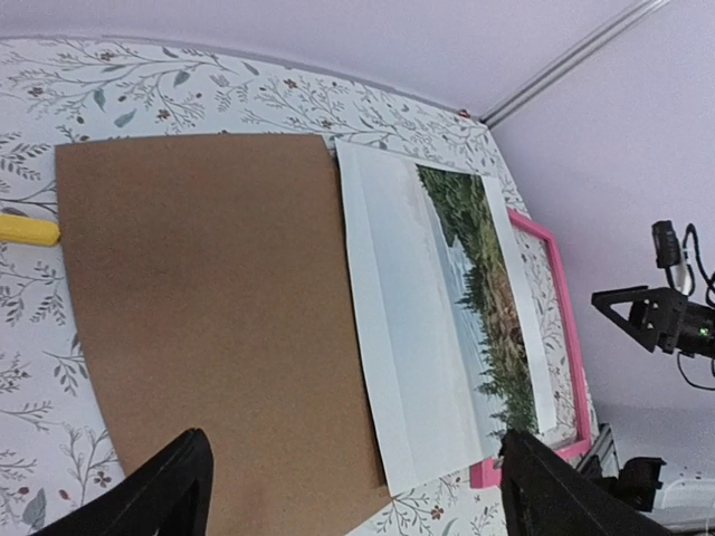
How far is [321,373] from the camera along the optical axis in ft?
1.084

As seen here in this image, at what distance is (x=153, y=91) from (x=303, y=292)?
268 millimetres

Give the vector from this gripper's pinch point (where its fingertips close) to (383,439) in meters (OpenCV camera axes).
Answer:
(0.028, 0.115, 0.239)

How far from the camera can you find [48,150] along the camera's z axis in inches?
9.99

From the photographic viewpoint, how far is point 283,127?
423 millimetres

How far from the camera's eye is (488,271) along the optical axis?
1.637 ft

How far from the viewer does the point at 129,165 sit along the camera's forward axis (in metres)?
0.296

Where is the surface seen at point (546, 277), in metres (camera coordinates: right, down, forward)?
(0.369, 0.029, 0.665)

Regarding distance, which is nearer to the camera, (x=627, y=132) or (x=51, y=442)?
(x=51, y=442)

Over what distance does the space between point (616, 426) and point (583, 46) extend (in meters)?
0.790

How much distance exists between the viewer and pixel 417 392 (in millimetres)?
374

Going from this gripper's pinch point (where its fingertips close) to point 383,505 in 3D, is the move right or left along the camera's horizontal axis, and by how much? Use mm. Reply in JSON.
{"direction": "right", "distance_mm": 28}

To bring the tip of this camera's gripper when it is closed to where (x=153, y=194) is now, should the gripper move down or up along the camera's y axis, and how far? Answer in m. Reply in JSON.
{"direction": "up", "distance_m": 0.112}

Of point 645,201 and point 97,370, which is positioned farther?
point 645,201

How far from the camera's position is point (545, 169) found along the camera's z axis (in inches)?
28.93

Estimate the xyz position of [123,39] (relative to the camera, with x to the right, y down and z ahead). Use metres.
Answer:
(-0.272, -0.263, 0.339)

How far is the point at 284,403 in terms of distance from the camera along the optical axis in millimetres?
300

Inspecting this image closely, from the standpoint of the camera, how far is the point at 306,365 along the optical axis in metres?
0.325

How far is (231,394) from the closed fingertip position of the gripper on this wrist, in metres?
0.215

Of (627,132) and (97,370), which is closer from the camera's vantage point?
(97,370)

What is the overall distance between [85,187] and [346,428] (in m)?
0.314

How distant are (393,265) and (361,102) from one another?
0.874ft

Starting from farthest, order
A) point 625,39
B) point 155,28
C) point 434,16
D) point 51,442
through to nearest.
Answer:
point 625,39
point 434,16
point 155,28
point 51,442

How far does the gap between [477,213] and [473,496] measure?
0.382 metres

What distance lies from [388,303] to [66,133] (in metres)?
0.367

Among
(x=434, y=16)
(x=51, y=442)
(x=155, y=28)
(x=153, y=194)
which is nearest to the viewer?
(x=51, y=442)

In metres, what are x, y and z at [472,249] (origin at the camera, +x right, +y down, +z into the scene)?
(0.161, -0.018, 0.503)
